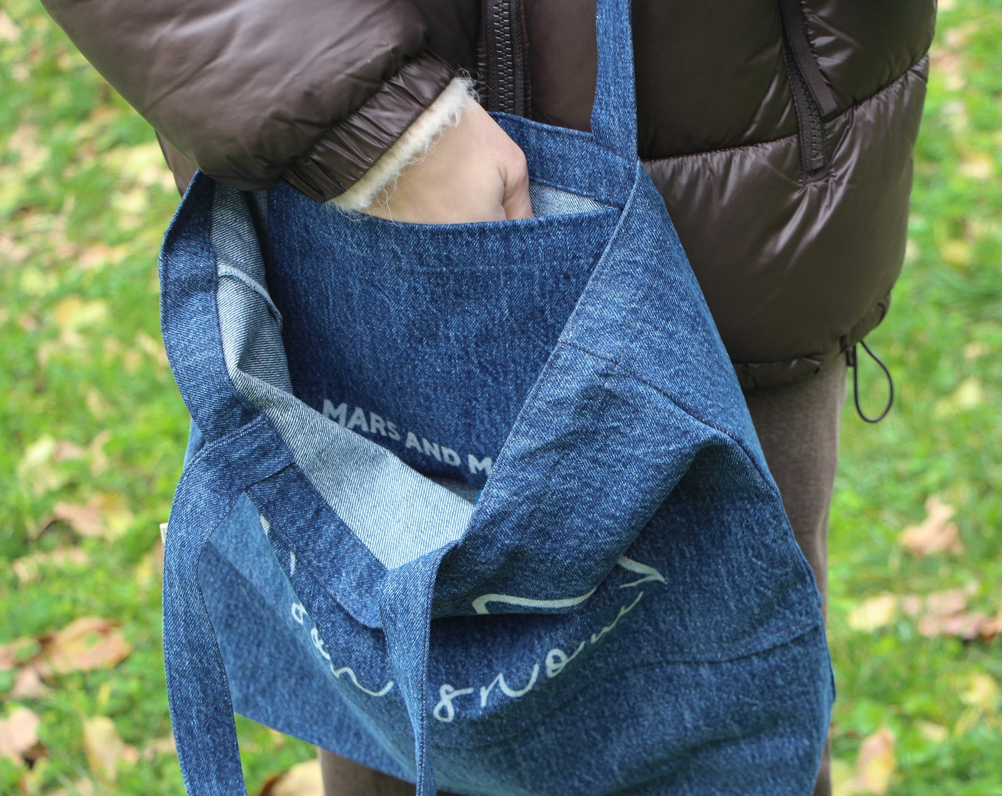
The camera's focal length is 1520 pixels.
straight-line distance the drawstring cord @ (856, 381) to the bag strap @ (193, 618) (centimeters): 41.9
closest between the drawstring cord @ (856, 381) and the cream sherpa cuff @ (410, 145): cream sherpa cuff
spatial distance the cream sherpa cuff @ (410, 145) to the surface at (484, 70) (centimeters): 6.3
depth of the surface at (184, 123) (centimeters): 67.9
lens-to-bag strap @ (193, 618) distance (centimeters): 75.2
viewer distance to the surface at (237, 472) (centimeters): 73.9
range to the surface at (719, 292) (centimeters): 77.5
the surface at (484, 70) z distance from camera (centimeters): 72.4
